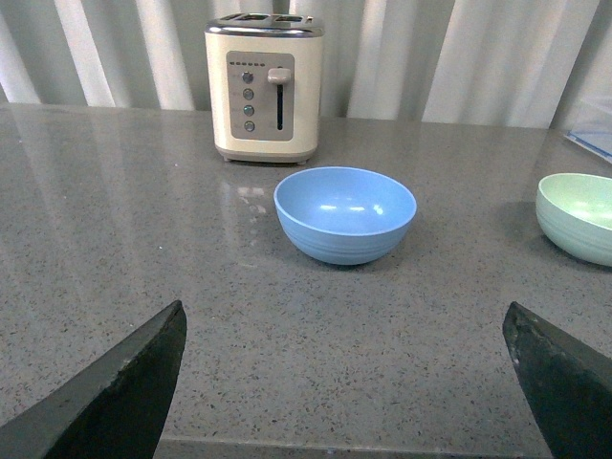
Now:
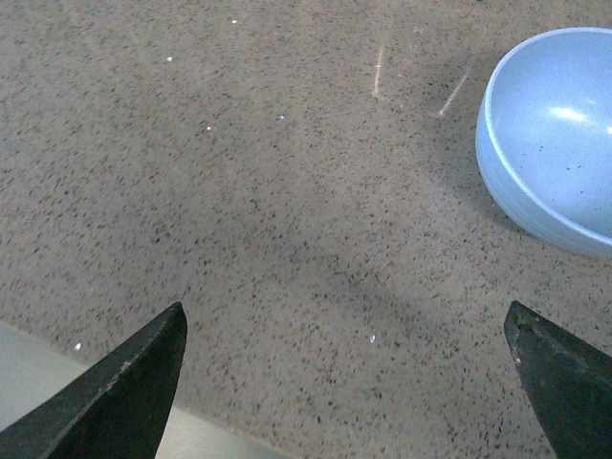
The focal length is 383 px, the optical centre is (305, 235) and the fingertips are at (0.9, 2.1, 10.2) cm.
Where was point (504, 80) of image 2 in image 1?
[283, 196]
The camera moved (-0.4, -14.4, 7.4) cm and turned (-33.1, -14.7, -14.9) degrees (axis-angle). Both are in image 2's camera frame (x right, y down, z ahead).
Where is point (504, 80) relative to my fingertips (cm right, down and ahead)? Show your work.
Match in image 1: (283, 196)
Lens distortion: small
Without the rotation = (283, 196) rotated by (33.1, 14.7, 14.9) degrees = (442, -68)
Shift in y = -68 - 80 = -148 px
Pixels from centre = -68 - 235 = -303 px
Depth = (focal length * move down - pixels from centre * move ahead) / shift = (383 * (-14.4) - (-303) * 7.4) / (-148) = (-5515.2 - (-2242.2)) / (-148) = -3273 / (-148) = 22.1 cm
Right of the camera ≈ 11.6 cm
Down from the camera ≈ -9.1 cm
Offset = (right, down, depth) - fingertips = (11.6, -9.1, 22.1) - (0.9, 2.1, 10.2) = (10.7, -11.2, 11.9) cm
Between the fingers? no
